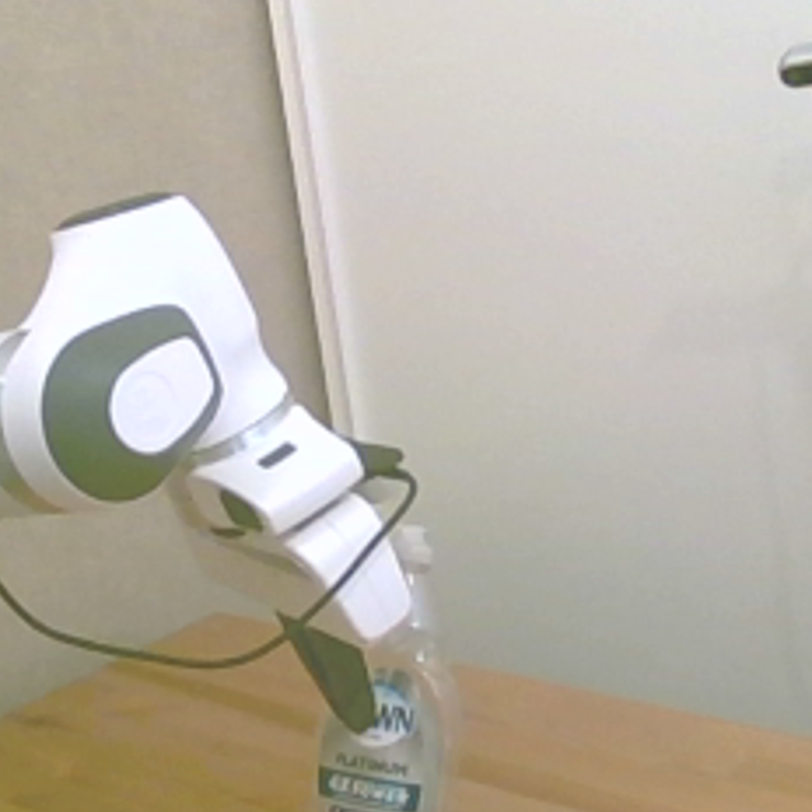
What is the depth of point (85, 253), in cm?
67.9
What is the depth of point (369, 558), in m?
0.72
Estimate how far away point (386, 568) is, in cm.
72.6
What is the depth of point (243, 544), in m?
0.80
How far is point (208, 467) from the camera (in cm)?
73.2
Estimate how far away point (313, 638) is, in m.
0.81
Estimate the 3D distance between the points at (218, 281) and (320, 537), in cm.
14.2
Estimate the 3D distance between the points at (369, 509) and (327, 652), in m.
0.12
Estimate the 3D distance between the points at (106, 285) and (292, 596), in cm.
20.9
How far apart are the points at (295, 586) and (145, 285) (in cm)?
18.7
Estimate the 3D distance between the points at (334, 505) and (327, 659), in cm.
12.7
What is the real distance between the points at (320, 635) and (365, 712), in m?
0.07
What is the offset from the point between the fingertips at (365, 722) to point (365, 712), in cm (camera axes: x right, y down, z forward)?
0.0, -0.9, -1.2
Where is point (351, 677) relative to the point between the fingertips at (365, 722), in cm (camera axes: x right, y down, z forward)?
-0.7, -3.2, -2.7
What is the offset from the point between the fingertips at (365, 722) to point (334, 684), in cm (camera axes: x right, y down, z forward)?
-1.8, -2.8, -2.9
